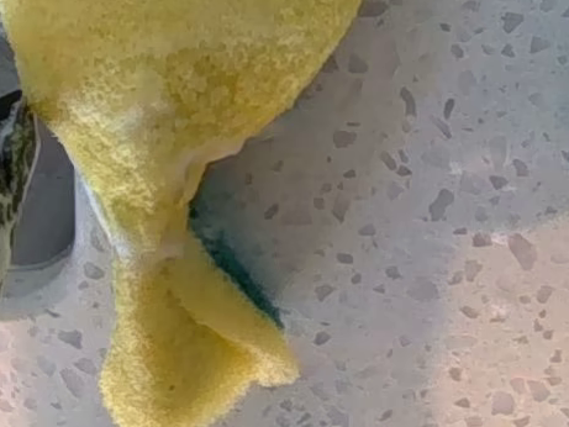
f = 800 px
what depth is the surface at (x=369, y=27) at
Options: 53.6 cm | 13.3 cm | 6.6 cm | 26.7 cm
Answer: 13.3 cm
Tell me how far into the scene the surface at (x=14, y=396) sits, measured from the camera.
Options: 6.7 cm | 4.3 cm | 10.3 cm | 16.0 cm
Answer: 16.0 cm
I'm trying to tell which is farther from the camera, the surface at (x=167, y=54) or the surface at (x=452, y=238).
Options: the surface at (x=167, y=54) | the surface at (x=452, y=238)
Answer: the surface at (x=452, y=238)
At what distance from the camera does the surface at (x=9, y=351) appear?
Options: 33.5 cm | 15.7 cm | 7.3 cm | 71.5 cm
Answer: 15.7 cm
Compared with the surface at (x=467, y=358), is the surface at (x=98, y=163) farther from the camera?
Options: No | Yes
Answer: No
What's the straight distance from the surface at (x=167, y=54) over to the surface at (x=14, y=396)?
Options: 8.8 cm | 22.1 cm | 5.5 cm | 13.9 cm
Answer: 8.8 cm
